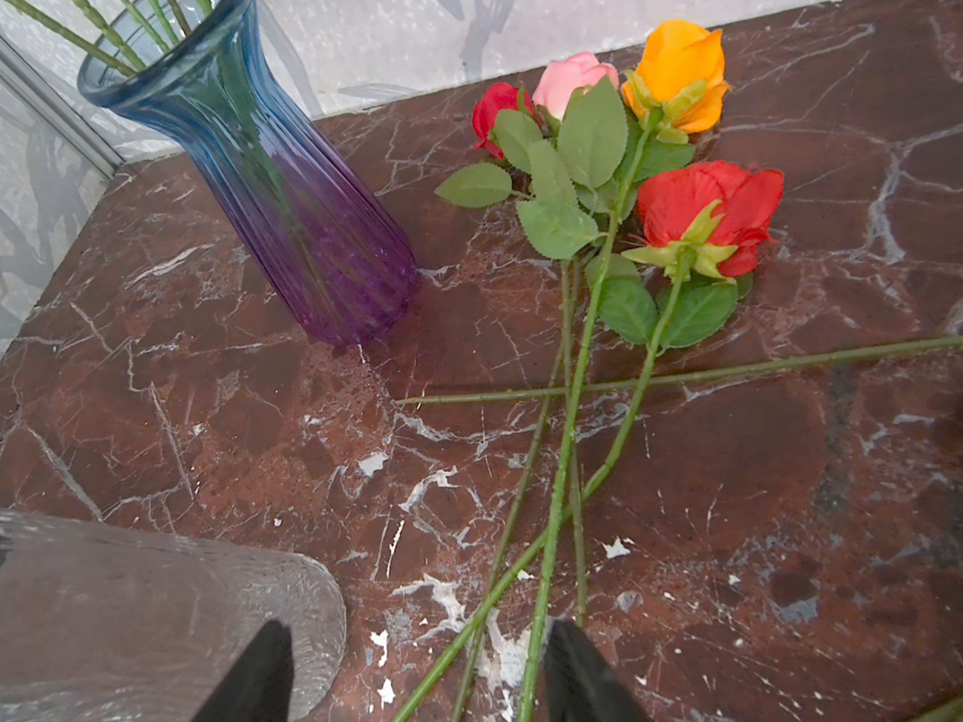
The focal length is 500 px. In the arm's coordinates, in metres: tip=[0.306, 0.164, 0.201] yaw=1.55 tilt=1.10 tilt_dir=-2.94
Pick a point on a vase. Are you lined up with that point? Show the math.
Vase: at (324, 241)
Going straight down, the gripper lands at: (568, 684)
Offset right in the picture ≈ -0.094 m
Offset up in the picture ≈ 0.221 m
Picture right, in the arm's axes = (cos(yaw), sin(yaw)) = (cos(1.55), sin(1.55)) = (0.021, 1.000)
Picture up, in the arm's axes = (-sin(yaw), cos(yaw)) = (-1.000, 0.021)
Move = offset right × picture right + offset up × picture up = -0.094 × (0.021, 1.000) + 0.221 × (-1.000, 0.021) = (-0.223, -0.089) m
Goal = tip + move = (0.306, 0.164) + (-0.223, -0.089) = (0.083, 0.075) m
Length of the move = √((-0.223)² + (-0.089)²) = 0.240 m
Lined up (within 0.02 m)? 0.240 ≥ 0.02, so no
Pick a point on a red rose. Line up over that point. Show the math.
Red rose: at (502, 93)
Going straight down, the gripper lands at: (568, 684)
Offset right in the picture ≈ 0.024 m (measured in the arm's xy plane; from this camera angle, the point appears left of the landing spot)
Offset up in the picture ≈ 0.376 m
Picture right, in the arm's axes = (cos(yaw), sin(yaw)) = (cos(1.55), sin(1.55)) = (0.021, 1.000)
Picture up, in the arm's axes = (-sin(yaw), cos(yaw)) = (-1.000, 0.021)
Move = offset right × picture right + offset up × picture up = 0.024 × (0.021, 1.000) + 0.376 × (-1.000, 0.021) = (-0.375, 0.032) m
Goal = tip + move = (0.306, 0.164) + (-0.375, 0.032) = (-0.069, 0.196) m
Length of the move = √((-0.375)² + 0.032²) = 0.376 m
Lined up before the move (within 0.02 m)? 0.376 ≥ 0.02, so no
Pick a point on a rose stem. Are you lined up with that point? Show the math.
Rose stem: at (780, 365)
Going straight down, the gripper lands at: (568, 684)
Offset right in the picture ≈ 0.136 m
Offset up in the picture ≈ 0.135 m
Picture right, in the arm's axes = (cos(yaw), sin(yaw)) = (cos(1.55), sin(1.55)) = (0.021, 1.000)
Picture up, in the arm's axes = (-sin(yaw), cos(yaw)) = (-1.000, 0.021)
Move = offset right × picture right + offset up × picture up = 0.136 × (0.021, 1.000) + 0.135 × (-1.000, 0.021) = (-0.132, 0.139) m
Goal = tip + move = (0.306, 0.164) + (-0.132, 0.139) = (0.174, 0.303) m
Length of the move = √((-0.132)² + 0.139²) = 0.192 m
Lined up (within 0.02 m)? 0.192 ≥ 0.02, so no
